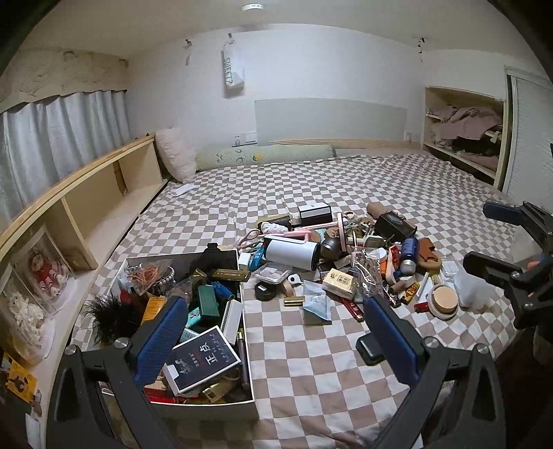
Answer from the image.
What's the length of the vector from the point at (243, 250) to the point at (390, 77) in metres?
approx. 1.590 meters
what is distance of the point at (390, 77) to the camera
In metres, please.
approx. 1.048 meters
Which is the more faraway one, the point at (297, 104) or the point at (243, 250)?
the point at (297, 104)
